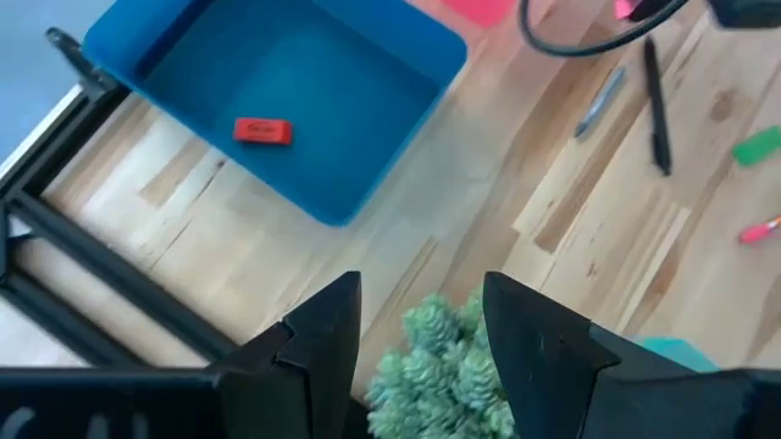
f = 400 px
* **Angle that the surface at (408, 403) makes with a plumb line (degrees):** 56
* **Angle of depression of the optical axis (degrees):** 81
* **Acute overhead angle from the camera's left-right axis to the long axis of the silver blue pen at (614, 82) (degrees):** 54
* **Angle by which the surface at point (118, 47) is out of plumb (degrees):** 2
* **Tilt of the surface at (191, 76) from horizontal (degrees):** 1
